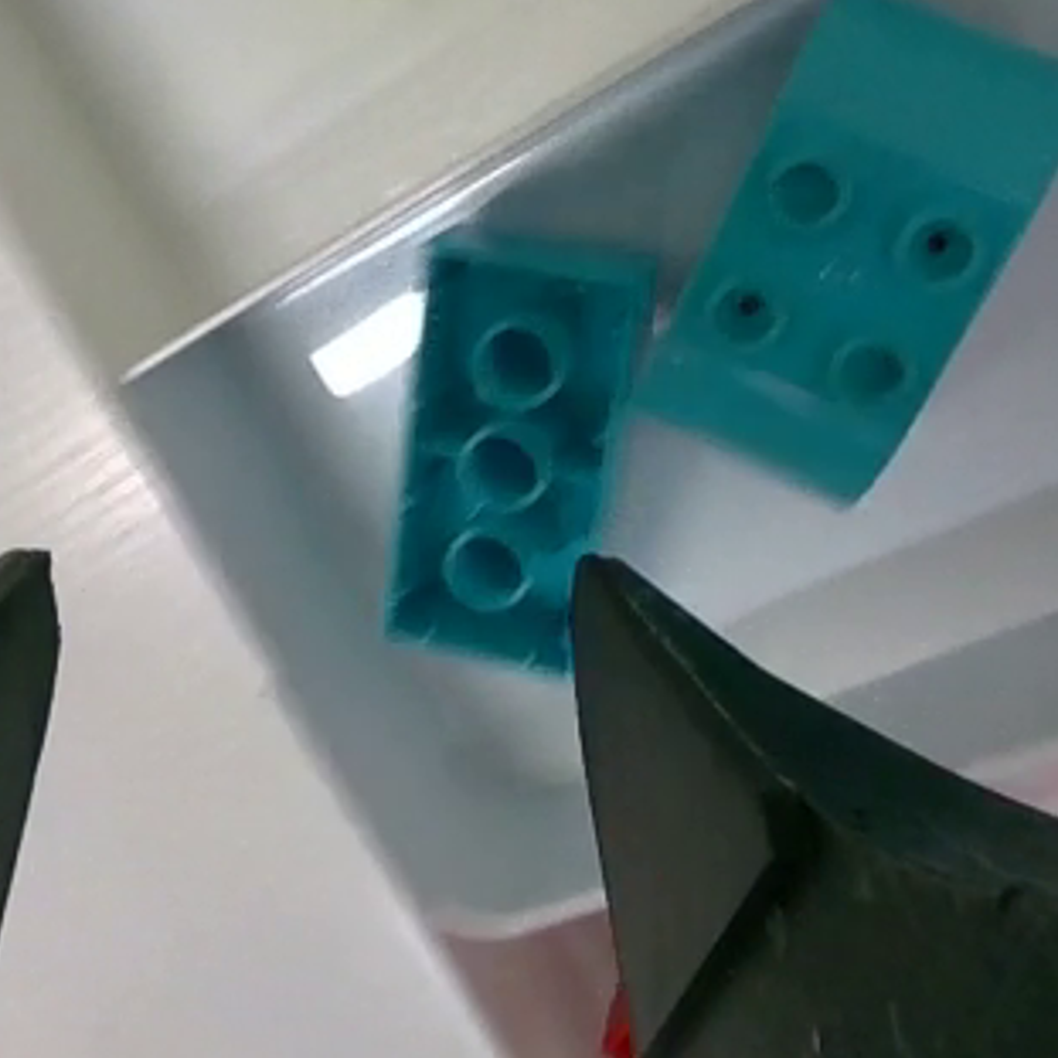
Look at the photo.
(1) Looking at the cyan lego at [910, 161], how wide is it?
Solution: 1.2 inches
(2) How long would the cyan lego at [910, 161] be if I held it up to a ruler?
Solution: 2.2 inches
(3) distance from camera to the cyan lego at [910, 161]?
Solution: 6.0 inches
